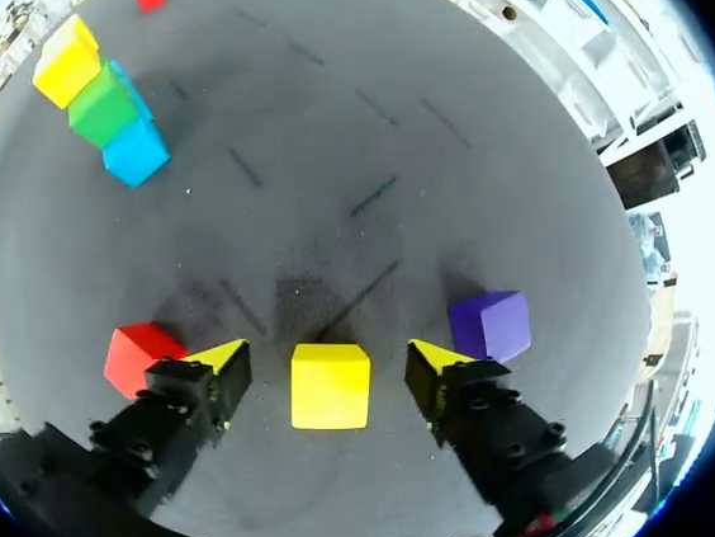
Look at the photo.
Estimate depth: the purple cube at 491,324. Roughly 107 mm from the viewpoint.
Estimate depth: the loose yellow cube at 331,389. Roughly 95 mm from the viewpoint.
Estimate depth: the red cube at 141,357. Roughly 82 mm from the viewpoint.
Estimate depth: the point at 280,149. Roughly 129 mm from the viewpoint.
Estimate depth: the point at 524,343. Roughly 110 mm from the viewpoint.
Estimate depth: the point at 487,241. Roughly 144 mm from the viewpoint.
